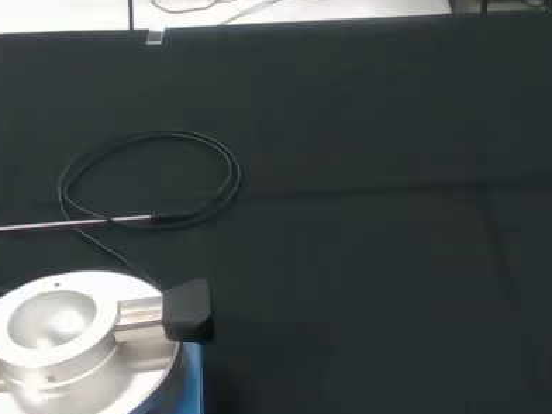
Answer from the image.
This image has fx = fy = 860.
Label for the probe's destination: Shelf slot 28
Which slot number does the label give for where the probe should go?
The label says the probe should go in shelf slot 28.
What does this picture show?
A dark cloth-covered surface holds a looped black cable joined to a thin rod, with a round silver metal device in the lower left corner.
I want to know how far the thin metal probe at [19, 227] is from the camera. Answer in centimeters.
79.0
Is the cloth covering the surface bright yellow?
No, the cloth is black.
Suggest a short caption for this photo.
Coiled cable and metal device on dark cloth
